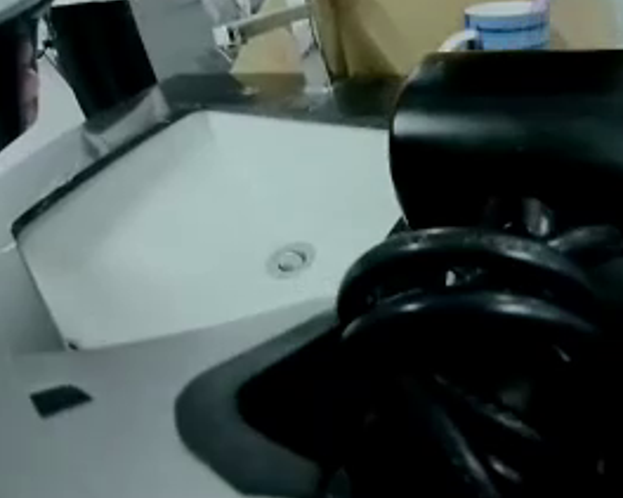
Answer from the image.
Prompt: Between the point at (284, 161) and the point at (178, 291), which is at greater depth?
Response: The point at (284, 161).

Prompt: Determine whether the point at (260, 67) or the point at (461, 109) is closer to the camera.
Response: The point at (461, 109).

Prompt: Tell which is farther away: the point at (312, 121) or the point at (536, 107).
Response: The point at (312, 121).

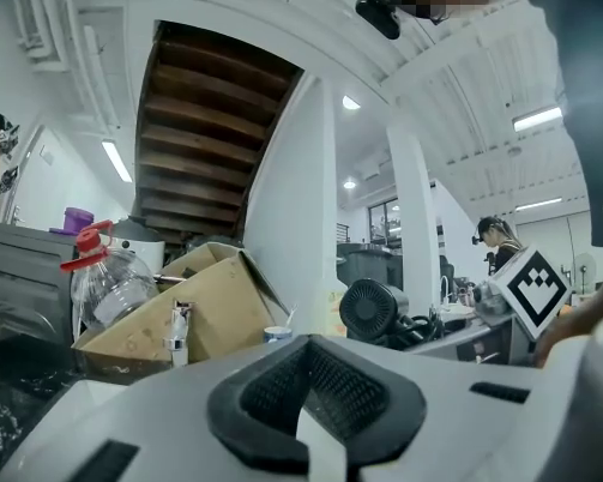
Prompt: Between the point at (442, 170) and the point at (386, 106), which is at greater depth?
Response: The point at (442, 170).

